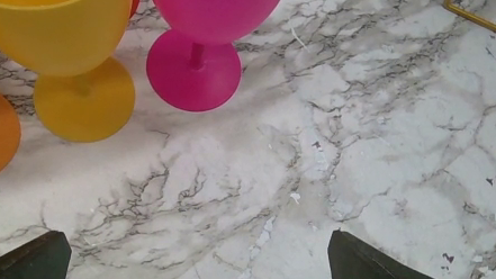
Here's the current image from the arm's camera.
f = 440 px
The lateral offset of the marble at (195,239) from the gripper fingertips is 1.0 centimetres to the left.
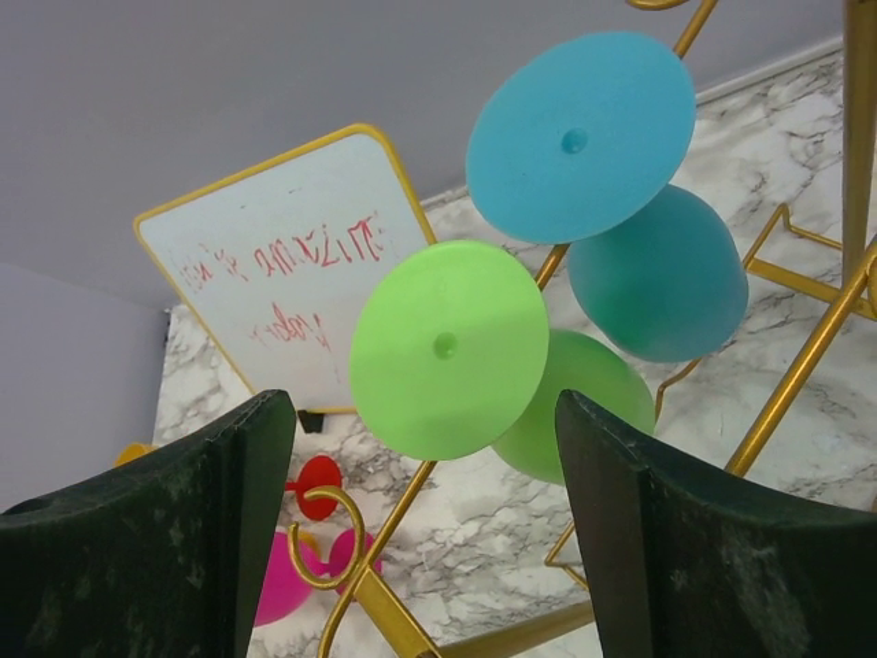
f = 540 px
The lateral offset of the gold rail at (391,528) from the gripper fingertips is 1.2 centimetres to the left.
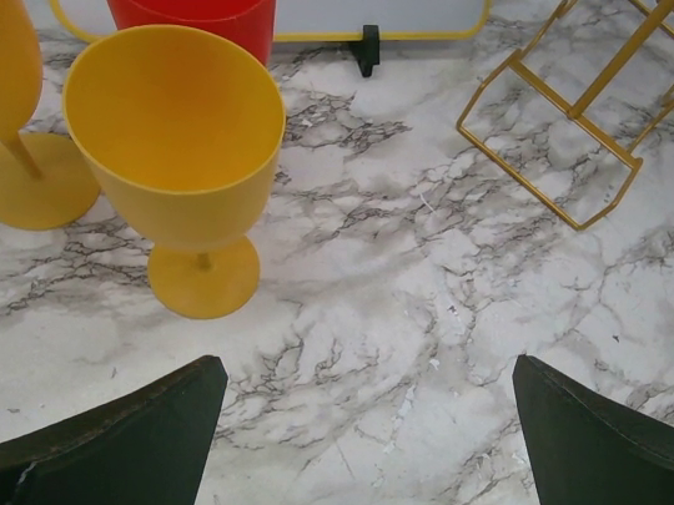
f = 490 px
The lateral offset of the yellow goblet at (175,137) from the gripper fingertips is 10.4 centimetres to the left.
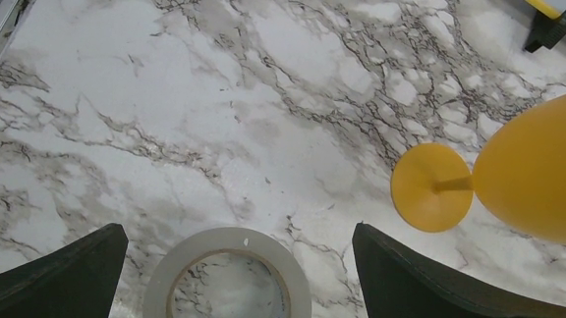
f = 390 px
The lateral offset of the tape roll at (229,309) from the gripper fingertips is 1.4 centimetres to the left.
